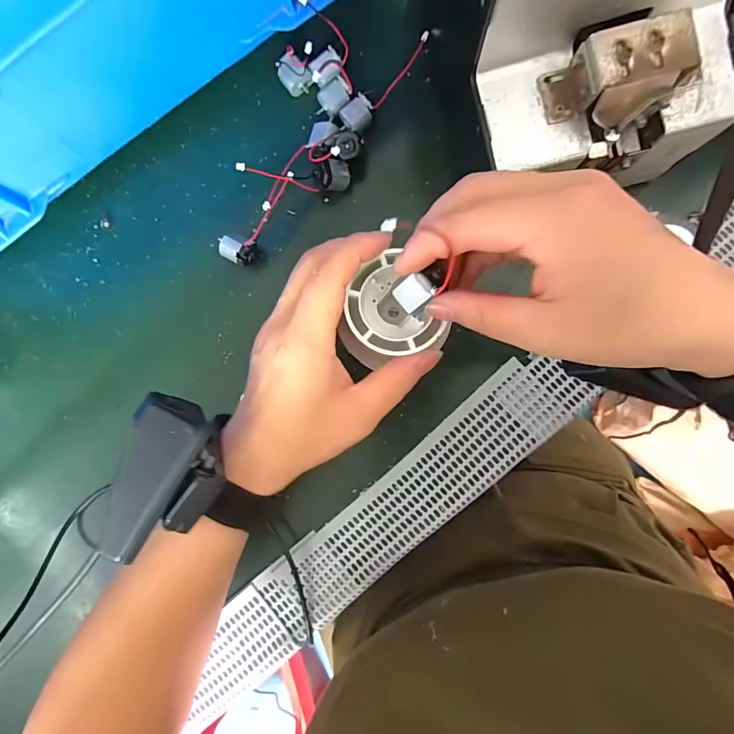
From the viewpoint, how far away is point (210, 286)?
1.008ft

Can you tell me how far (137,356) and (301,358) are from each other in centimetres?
18.7

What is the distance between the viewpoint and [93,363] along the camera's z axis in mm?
313

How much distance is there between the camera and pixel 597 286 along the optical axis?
0.147 meters

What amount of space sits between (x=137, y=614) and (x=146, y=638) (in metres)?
0.016

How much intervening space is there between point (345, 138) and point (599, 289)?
0.204 metres

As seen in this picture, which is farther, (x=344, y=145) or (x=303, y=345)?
(x=344, y=145)

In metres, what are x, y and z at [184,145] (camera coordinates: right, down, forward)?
(-0.135, -0.163, 0.308)

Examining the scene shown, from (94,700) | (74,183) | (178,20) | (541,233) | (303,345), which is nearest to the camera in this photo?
(541,233)

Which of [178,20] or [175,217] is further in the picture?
[175,217]

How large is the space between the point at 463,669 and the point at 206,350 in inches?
9.66

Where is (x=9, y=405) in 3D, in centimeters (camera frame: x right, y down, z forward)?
(-27.3, 2.9, 31.7)

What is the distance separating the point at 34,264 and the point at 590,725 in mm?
417

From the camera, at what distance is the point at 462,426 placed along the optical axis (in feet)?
0.972

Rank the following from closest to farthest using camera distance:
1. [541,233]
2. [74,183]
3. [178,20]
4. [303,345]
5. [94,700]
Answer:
[541,233], [303,345], [94,700], [178,20], [74,183]

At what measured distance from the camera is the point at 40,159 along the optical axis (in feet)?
0.865

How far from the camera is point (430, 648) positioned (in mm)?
208

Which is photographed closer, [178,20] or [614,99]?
[614,99]

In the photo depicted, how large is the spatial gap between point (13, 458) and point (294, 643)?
253 mm

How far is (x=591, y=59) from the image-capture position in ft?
0.634

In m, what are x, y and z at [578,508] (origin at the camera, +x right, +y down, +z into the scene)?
(0.165, 0.110, 0.342)

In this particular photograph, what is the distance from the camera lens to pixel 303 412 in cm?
19.5

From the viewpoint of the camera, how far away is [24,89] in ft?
0.713
